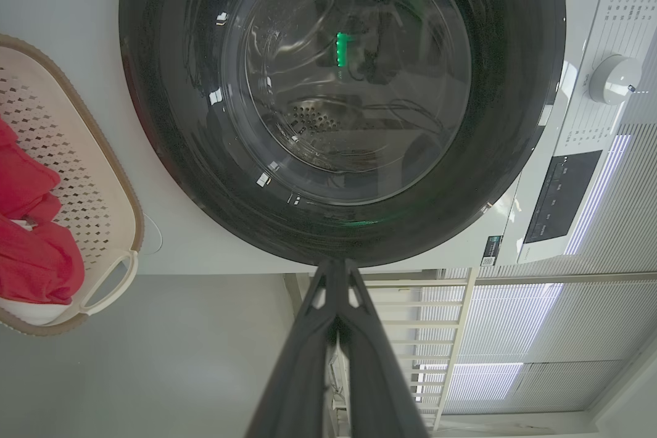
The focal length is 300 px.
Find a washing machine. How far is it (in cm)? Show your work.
Position in the image: (380, 131)
Endpoints: (147, 136), (617, 136)
Size in pixels = 617 - 147 = 470 px
Actual size ≈ 63.3 cm
Depth = focal length × actual size / size in pixels = 300 × 63.3 / 470 = 40.4 cm
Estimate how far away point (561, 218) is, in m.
0.485
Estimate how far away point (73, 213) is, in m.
0.442
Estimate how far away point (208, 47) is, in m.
0.335
